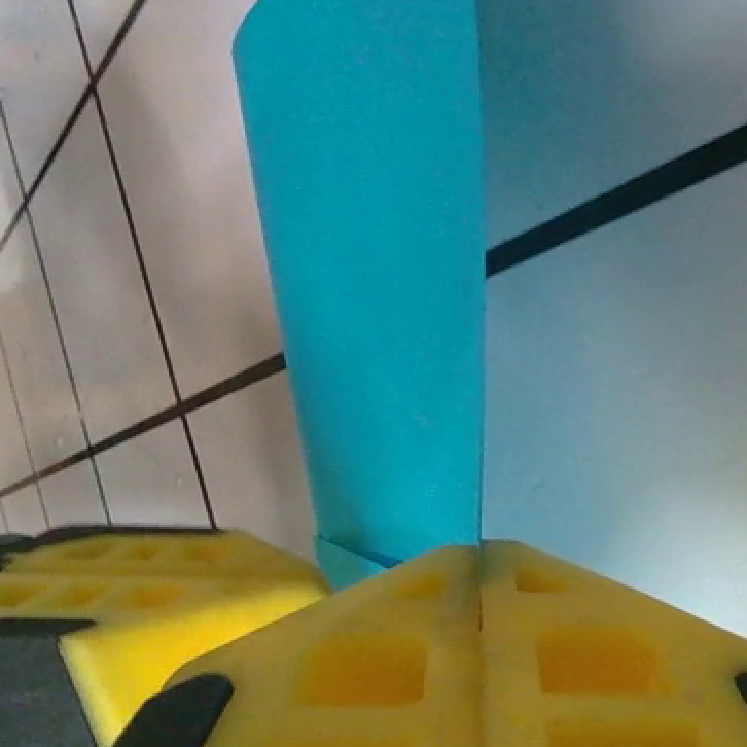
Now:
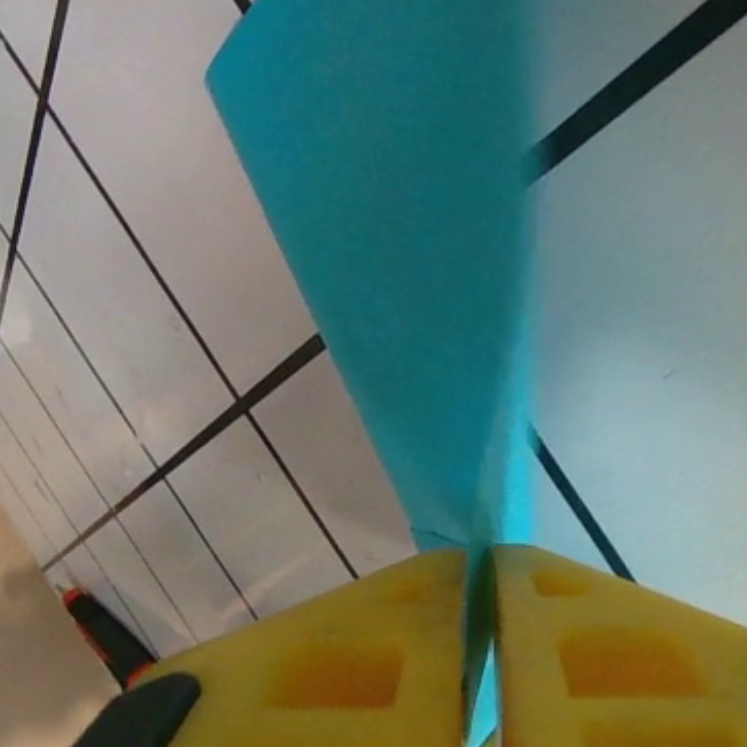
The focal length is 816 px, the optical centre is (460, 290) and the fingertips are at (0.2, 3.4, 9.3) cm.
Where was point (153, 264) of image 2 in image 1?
[143, 260]
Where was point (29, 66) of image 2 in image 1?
[90, 50]
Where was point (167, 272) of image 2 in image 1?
[153, 271]
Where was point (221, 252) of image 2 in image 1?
[206, 269]
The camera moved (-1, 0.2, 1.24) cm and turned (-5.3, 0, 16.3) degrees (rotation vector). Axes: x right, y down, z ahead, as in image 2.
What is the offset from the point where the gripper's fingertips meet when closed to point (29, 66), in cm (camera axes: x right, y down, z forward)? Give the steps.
Same point in image 1: (90, 50)
Lens distortion: small
Corrected for the turn = (90, 50) rotated by (5.3, 0, -16.3) degrees = (16, 85)
Disparity in y = 85 - 66 = 19 px
Pixels from centre = 85 - 290 = -205 px
Depth = (focal length * move down - pixels from centre * move ahead) / disparity = (816 * 0.2 - (-205) * 1.24) / 19 = (163.2 - (-254.2)) / 19 = 417.4 / 19 = 22.0 cm
Right of the camera ≈ -11.8 cm
Down from the camera ≈ -6.1 cm
Offset = (right, down, depth) - fingertips = (-11.8, -6.1, 22.0) - (0.2, 3.4, 9.3) = (-12.0, -9.5, 12.7) cm
Would closing now pinch that exact spot? no
